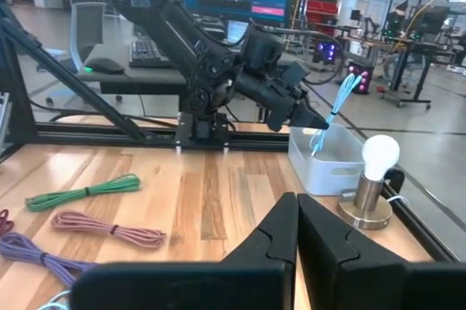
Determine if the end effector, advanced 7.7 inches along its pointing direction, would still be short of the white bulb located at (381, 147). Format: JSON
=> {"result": true}
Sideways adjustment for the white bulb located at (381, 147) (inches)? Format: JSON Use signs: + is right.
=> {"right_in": 6.6}
